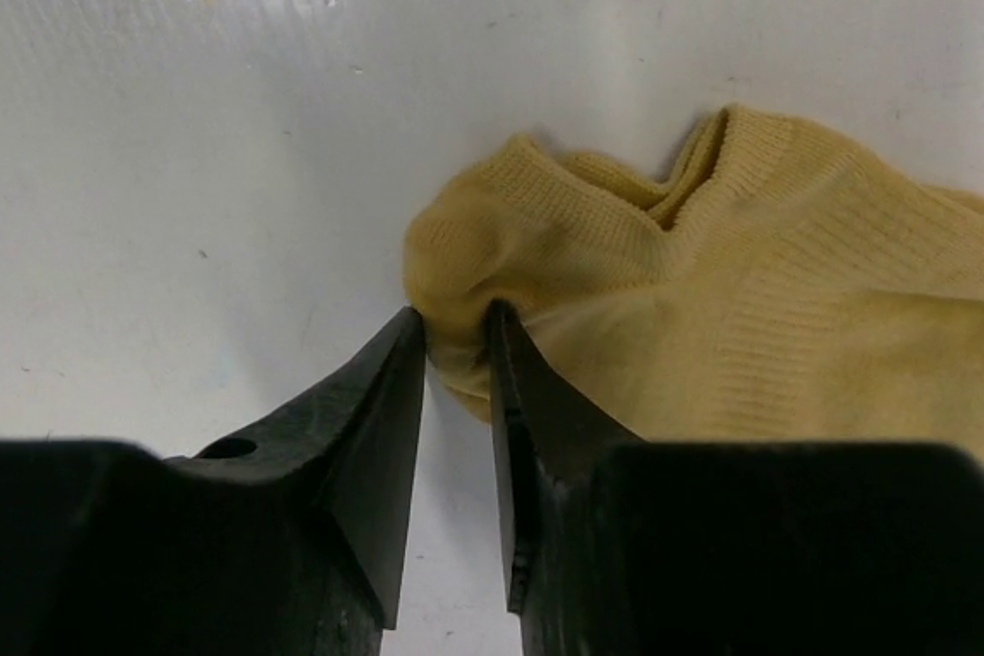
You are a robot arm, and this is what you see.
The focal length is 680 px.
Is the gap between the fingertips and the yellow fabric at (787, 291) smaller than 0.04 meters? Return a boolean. False
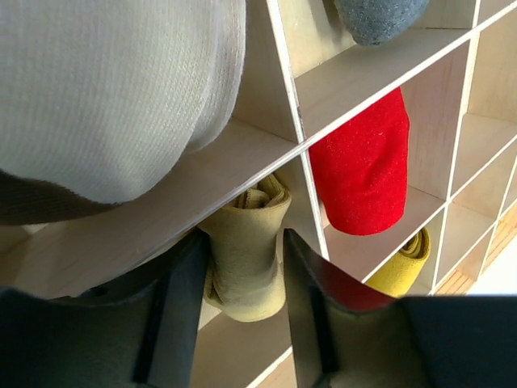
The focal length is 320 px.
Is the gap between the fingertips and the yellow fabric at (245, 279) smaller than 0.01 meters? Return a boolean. False
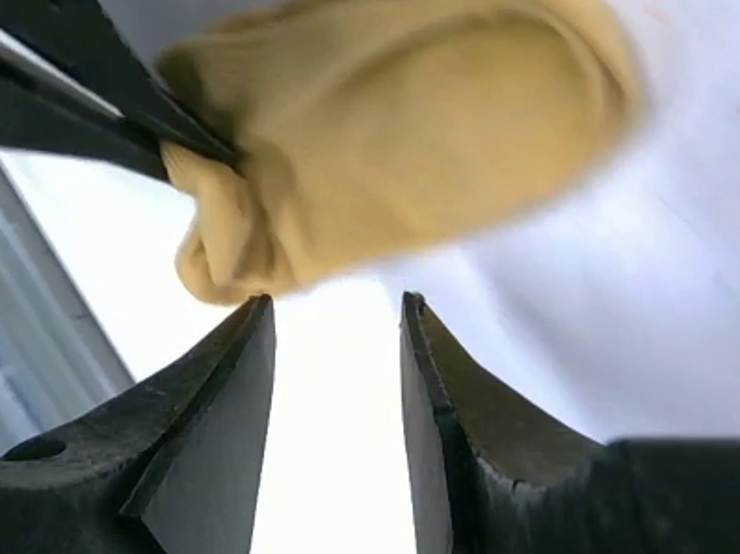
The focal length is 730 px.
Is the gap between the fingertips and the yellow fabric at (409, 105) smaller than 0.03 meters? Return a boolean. False
